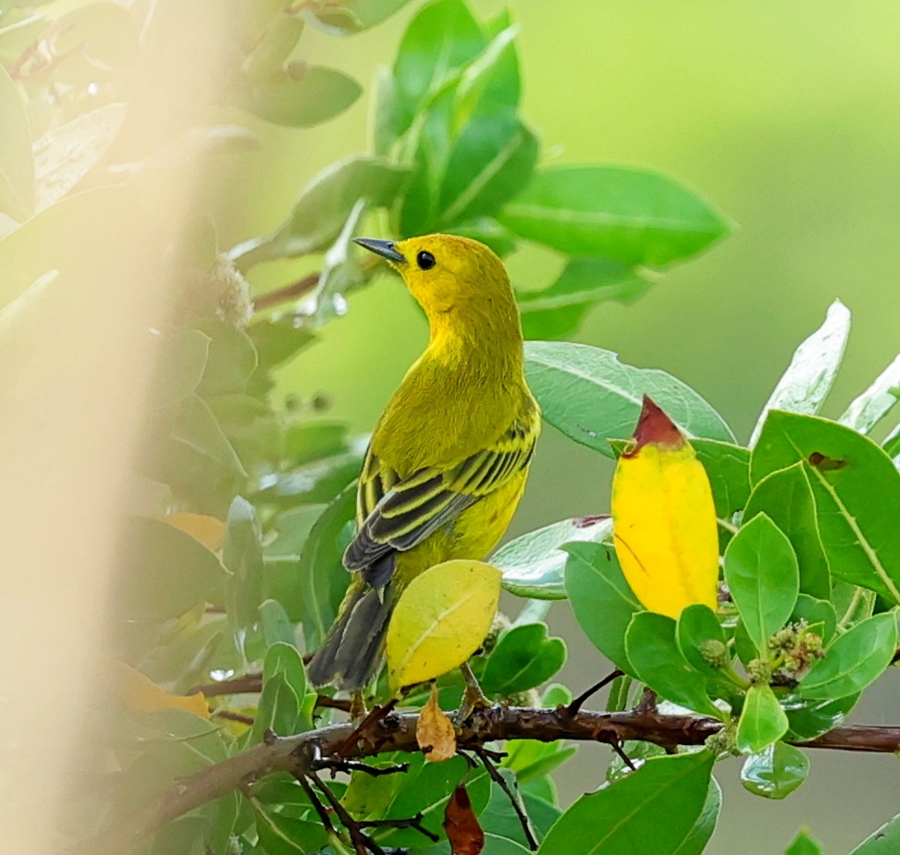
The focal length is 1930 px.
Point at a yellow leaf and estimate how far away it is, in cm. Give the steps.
Position in the image: (664, 518)
Edge pixels: (646, 396), (677, 616)
Span in pixels = sqrt((677 - 646)**2 + (616 - 396)**2) = 222 px
Physical span ~ 4.1 cm
Distance from the camera = focal length * physical span / span in pixels = 1930 * 4.1 / 222 = 35.6 cm
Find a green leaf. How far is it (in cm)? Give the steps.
Position in the image: (613, 215)
Edge pixels: (508, 204), (728, 226)
Span in pixels = sqrt((728 - 508)**2 + (226 - 204)**2) = 221 px
Physical span ~ 5.8 cm
Distance from the camera = focal length * physical span / span in pixels = 1930 * 5.8 / 221 = 50.7 cm
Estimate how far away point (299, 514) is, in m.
0.461
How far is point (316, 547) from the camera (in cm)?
43.6
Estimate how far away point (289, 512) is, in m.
0.463
